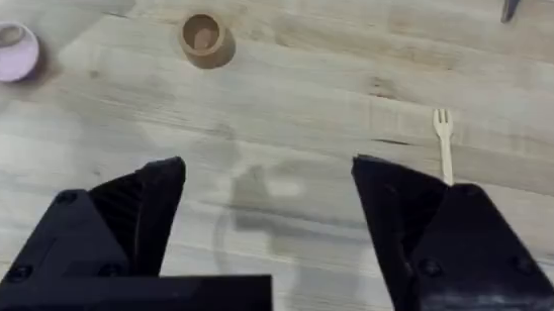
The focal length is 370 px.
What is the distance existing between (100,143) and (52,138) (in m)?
0.06

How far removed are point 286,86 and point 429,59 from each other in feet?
0.66

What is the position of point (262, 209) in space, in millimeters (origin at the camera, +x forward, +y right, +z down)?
(482, -19, 70)

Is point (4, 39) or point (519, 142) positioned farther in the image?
point (519, 142)

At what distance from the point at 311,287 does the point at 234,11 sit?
378mm

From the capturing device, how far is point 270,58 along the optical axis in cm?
49.2

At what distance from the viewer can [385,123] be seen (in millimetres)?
499

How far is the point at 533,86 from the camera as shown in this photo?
0.52 meters

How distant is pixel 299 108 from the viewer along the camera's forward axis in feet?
1.61

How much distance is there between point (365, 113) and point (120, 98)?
324 millimetres

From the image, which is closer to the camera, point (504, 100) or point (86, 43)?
point (86, 43)

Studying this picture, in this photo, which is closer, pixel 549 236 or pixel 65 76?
pixel 65 76

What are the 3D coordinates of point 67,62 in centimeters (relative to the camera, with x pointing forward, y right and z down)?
(47.1, -27.5, -12.3)

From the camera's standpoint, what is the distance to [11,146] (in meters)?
0.46

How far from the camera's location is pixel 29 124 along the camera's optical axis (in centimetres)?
46.4

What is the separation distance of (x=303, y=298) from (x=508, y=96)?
38.9cm

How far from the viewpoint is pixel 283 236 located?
482 millimetres

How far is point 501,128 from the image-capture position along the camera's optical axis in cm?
51.1

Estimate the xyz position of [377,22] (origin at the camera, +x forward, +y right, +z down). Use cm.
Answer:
(50.5, 13.8, -18.3)

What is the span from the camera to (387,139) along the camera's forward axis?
1.636 feet

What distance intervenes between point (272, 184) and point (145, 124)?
183mm
